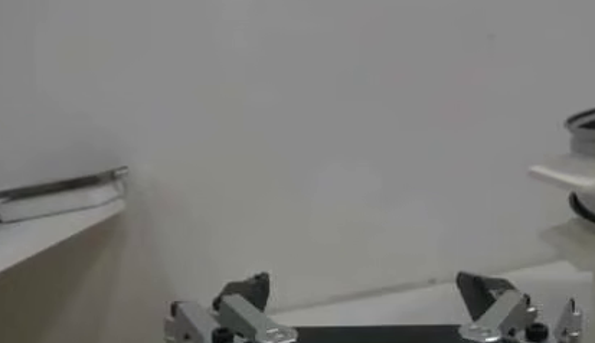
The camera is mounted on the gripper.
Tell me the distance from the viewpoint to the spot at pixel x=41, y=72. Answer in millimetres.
684 mm
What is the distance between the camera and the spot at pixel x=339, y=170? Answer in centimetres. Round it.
65 cm
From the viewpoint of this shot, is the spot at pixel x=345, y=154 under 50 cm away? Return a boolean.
False
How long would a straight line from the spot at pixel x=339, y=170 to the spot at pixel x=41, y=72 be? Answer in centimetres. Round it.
43 cm
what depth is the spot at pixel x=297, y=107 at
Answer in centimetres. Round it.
65 cm
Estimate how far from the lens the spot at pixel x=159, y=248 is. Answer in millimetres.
697 mm
